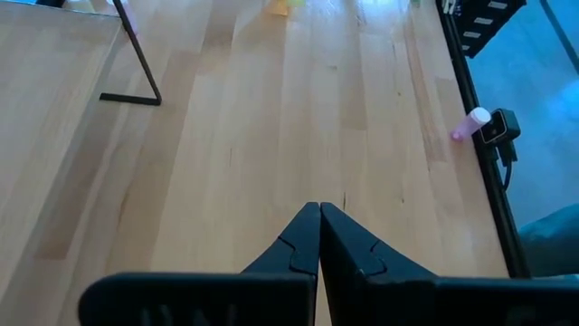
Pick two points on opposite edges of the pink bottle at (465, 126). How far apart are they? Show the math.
Real size ~ 6.6 cm
Endpoints: (451, 138), (486, 111)
Size in pixels = sqrt((486 - 451)**2 + (138 - 111)**2) = 44 px
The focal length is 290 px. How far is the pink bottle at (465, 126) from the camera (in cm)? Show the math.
Depth = focal length * real size / size in pixels = 290 * 6.6 / 44 = 43.5 cm
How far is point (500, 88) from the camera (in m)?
1.711
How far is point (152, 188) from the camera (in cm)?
38.3
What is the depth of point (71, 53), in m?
0.279
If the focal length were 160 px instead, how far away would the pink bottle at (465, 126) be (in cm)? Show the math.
Depth = focal length * real size / size in pixels = 160 * 6.6 / 44 = 24.0 cm
